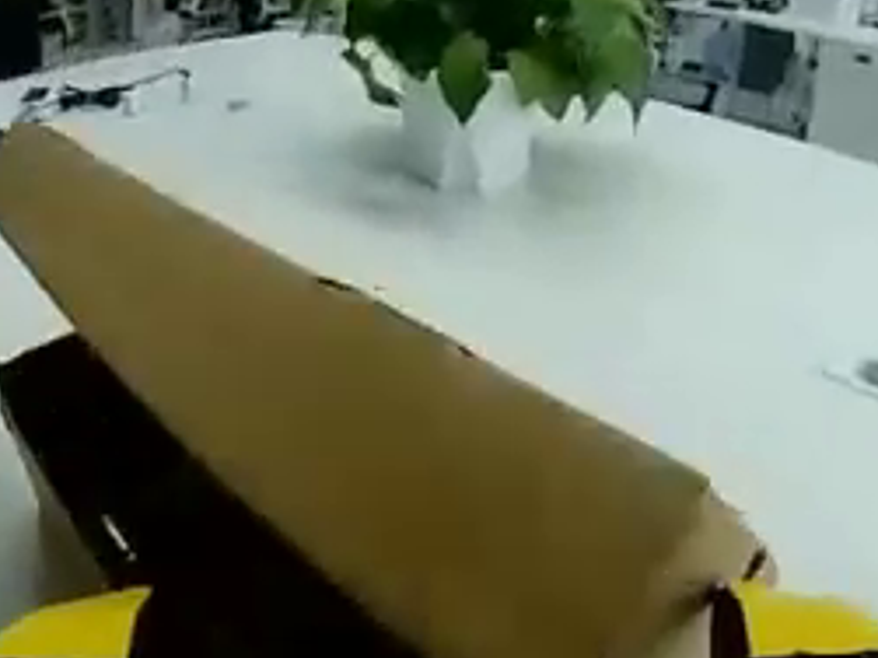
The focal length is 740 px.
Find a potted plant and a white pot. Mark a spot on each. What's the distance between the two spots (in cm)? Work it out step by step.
Potted plant: at (505, 12), depth: about 63.3 cm
White pot: at (480, 152), depth: about 73.5 cm
Offset in the image plane: about 11.4 cm
Depth offset = 73.5 - 63.3 = 10.2 cm
Distance = sqrt(offset in the image plane^2 + depth offset^2) = sqrt(11.4^2 + 10.2^2) = 15.3 cm
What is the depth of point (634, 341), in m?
0.500
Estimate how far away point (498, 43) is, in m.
0.642
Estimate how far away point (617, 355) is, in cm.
48.2
